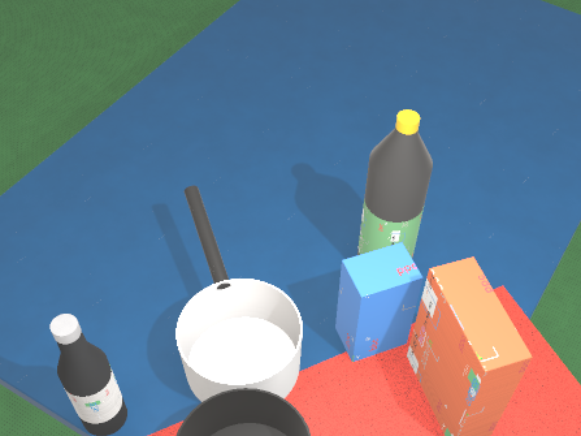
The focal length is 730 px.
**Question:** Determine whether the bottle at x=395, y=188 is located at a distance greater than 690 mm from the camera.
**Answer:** Yes.

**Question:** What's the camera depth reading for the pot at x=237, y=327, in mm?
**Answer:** Around 1100 mm.

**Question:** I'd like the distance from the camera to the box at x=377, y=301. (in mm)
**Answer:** Around 960 mm.

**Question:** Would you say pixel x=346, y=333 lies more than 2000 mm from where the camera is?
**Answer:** No.

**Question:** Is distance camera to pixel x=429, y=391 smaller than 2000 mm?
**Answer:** Yes.

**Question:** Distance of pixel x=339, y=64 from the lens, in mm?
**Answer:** Around 1522 mm.

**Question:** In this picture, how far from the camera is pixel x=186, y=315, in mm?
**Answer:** Around 1022 mm.

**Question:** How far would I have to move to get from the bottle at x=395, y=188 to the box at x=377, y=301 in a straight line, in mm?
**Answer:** Around 155 mm.

